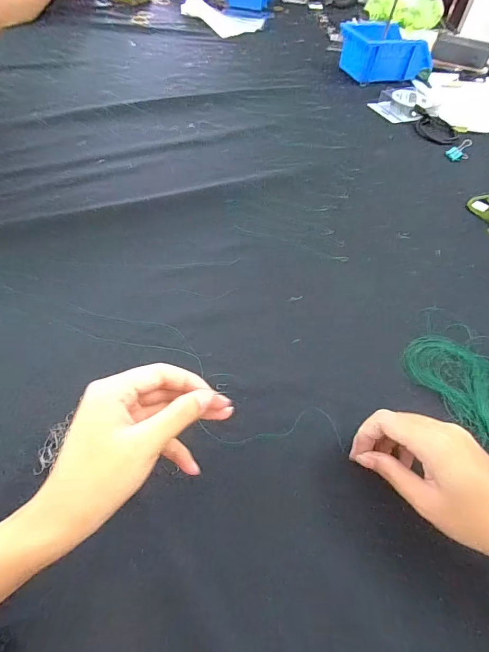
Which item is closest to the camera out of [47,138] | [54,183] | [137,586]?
[137,586]

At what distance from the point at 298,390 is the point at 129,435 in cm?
18.2

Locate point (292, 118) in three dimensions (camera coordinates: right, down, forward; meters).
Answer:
(0.084, -0.364, 0.641)

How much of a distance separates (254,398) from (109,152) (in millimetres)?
456

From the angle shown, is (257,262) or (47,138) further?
(47,138)

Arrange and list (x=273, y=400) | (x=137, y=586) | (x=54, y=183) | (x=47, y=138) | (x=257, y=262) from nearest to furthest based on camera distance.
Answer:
(x=137, y=586) < (x=273, y=400) < (x=257, y=262) < (x=54, y=183) < (x=47, y=138)

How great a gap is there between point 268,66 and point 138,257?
655 mm

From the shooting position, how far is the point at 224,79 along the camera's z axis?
75.3cm

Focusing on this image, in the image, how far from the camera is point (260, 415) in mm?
326

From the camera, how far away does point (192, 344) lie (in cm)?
35.9

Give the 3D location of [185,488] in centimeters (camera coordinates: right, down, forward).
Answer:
(-4.7, 13.1, 29.3)

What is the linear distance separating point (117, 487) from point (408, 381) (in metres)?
0.278

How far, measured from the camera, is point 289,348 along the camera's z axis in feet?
1.213

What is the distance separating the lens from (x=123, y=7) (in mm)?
972

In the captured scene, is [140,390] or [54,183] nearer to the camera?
[140,390]

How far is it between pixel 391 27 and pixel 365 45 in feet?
0.347

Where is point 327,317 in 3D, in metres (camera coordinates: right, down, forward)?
(0.091, -0.010, 0.397)

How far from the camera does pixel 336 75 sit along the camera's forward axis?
788 mm

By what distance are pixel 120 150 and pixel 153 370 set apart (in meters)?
0.466

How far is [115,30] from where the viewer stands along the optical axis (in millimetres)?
872

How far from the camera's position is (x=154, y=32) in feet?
2.896

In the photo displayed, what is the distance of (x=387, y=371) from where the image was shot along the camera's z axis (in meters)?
0.358

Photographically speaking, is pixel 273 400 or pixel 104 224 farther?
pixel 104 224
